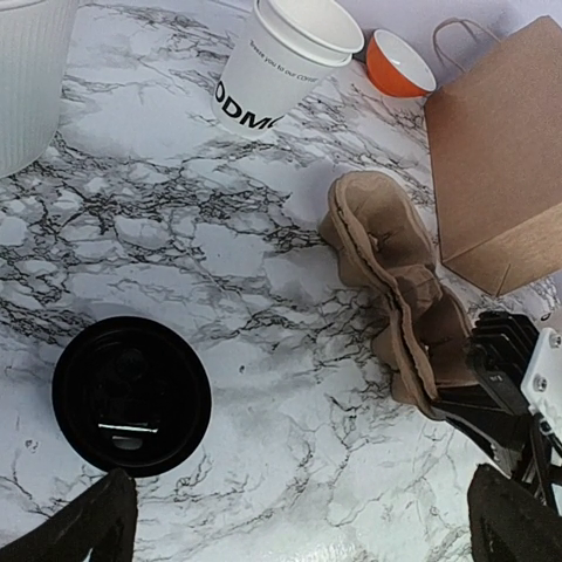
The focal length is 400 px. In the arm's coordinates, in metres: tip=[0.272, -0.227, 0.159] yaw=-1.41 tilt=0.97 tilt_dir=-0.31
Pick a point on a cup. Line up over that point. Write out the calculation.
Cup: at (294, 41)
Where the gripper would land: (171, 465)
Offset right in the image ≈ 0.024 m
Offset up in the image ≈ 0.261 m
Image right, in the arm's axes = (cos(yaw), sin(yaw)) = (cos(-1.41), sin(-1.41)) = (0.160, -0.987)
Image up, in the arm's axes = (-sin(yaw), cos(yaw)) = (0.987, 0.160)
Move = offset right × image right + offset up × image up = 0.024 × (0.160, -0.987) + 0.261 × (0.987, 0.160) = (0.261, 0.018) m
New position = tip + move = (0.272, -0.227) + (0.261, 0.018) = (0.533, -0.209) m
Length of the move = √(0.261² + 0.018²) = 0.262 m
Lined up already (within 0.02 m)? 0.262 ≥ 0.02, so no
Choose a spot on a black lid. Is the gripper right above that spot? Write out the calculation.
Black lid: at (132, 403)
Where the gripper would land: (171, 465)
Offset right in the image ≈ -0.021 m
Offset up in the image ≈ 0.034 m
Image right, in the arm's axes = (cos(yaw), sin(yaw)) = (cos(-1.41), sin(-1.41)) = (0.160, -0.987)
Image up, in the arm's axes = (-sin(yaw), cos(yaw)) = (0.987, 0.160)
Move = offset right × image right + offset up × image up = -0.021 × (0.160, -0.987) + 0.034 × (0.987, 0.160) = (0.030, 0.026) m
New position = tip + move = (0.272, -0.227) + (0.030, 0.026) = (0.302, -0.201) m
Length of the move = √(0.030² + 0.026²) = 0.040 m
Lined up (within 0.02 m)? 0.040 ≥ 0.02, so no
